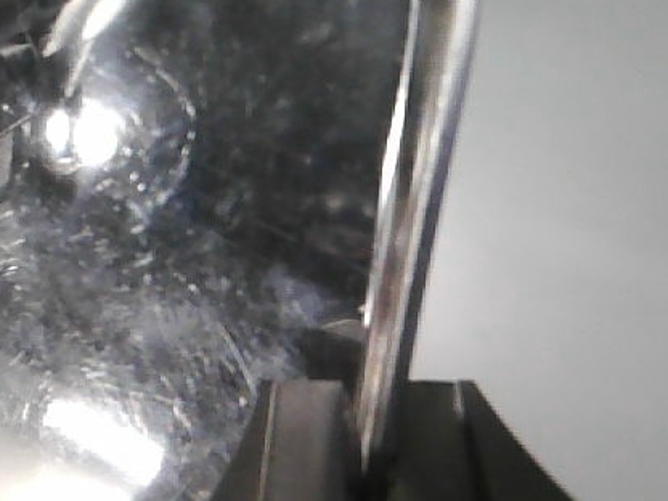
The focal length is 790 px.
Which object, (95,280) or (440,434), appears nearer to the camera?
(440,434)

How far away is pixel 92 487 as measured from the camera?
17.0 cm

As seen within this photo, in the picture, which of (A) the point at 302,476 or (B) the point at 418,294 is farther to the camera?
(B) the point at 418,294

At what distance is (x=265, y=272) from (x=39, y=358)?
5.3 centimetres

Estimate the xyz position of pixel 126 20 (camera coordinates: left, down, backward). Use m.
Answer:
(0.044, -0.049, -0.170)

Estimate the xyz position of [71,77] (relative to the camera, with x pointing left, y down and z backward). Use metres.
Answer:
(0.057, -0.038, -0.175)

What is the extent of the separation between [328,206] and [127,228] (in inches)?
1.75

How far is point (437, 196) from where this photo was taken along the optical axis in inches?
6.11

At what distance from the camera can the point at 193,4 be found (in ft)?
0.55

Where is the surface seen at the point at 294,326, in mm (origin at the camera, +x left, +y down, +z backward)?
(8, 16, -165)

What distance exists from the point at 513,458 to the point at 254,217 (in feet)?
0.30

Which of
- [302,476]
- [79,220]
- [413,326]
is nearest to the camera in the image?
[302,476]

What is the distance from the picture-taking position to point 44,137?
17.8 centimetres

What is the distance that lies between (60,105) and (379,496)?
0.401 feet

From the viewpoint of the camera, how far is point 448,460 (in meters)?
0.09

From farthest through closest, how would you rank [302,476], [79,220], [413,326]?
[79,220]
[413,326]
[302,476]

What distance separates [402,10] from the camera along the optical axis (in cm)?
16.0

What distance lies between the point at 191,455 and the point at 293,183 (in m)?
0.06

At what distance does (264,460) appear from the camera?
9.4 cm

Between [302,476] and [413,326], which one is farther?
[413,326]

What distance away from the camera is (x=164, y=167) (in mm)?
173

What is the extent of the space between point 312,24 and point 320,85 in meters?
0.01

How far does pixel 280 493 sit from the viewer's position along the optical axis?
0.09m
